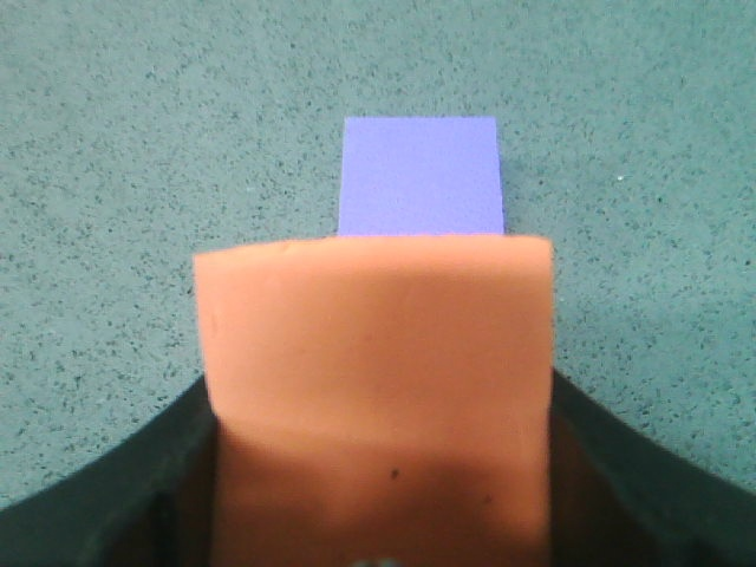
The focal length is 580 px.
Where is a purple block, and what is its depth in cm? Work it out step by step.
Location: (418, 176)
Opposite edges: (343, 176), (499, 176)
Size in the image = 499 - 343 = 156 px
Physical size: about 5.8 cm
Depth = focal length * physical size / size in the image = 580 * 5.8 / 156 = 21.6 cm
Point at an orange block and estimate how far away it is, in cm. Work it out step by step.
Location: (379, 365)
Opposite edges: (210, 401), (548, 401)
Size in the image = 548 - 210 = 338 px
Physical size: about 5.4 cm
Depth = focal length * physical size / size in the image = 580 * 5.4 / 338 = 9.3 cm
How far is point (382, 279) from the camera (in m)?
0.094
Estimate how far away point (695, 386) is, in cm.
23.8
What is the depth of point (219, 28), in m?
0.337
